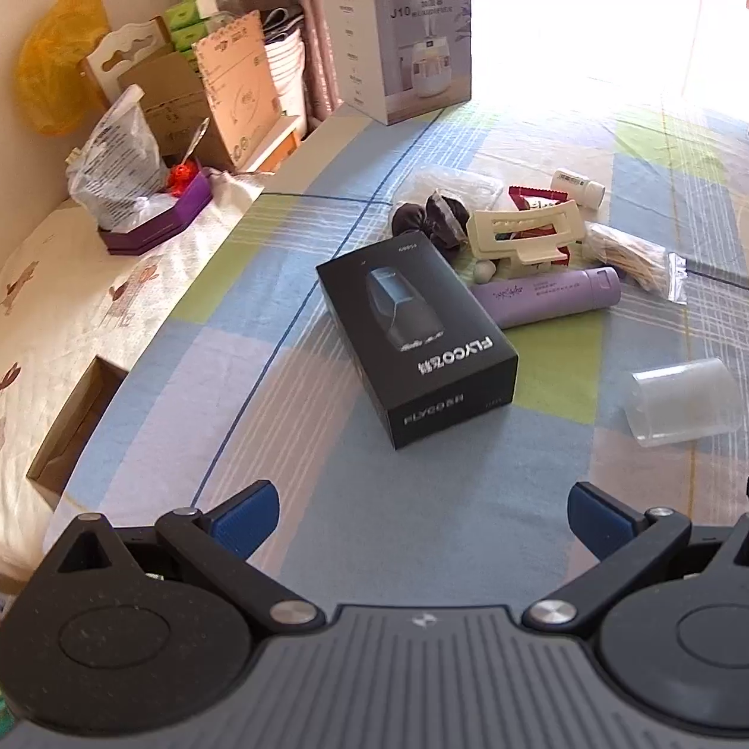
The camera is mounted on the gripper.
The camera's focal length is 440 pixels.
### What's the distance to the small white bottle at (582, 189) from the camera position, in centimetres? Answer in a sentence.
Relative to the camera, the small white bottle at (582, 189) sits at a depth of 34.8 centimetres.

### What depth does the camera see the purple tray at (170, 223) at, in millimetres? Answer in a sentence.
The estimated depth of the purple tray at (170, 223) from the camera is 805 millimetres.

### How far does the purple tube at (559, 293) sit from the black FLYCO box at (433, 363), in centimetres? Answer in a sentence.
Measured point to point, the black FLYCO box at (433, 363) and the purple tube at (559, 293) are 11.3 centimetres apart.

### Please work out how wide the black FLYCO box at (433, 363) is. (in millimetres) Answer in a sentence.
A grasp on the black FLYCO box at (433, 363) requires a jaw opening of about 79 millimetres.

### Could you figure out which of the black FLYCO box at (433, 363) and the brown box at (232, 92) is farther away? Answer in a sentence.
Of the black FLYCO box at (433, 363) and the brown box at (232, 92), the one sitting further away is the brown box.

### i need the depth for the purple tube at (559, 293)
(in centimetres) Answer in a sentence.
The range from the camera to the purple tube at (559, 293) is 28.6 centimetres.

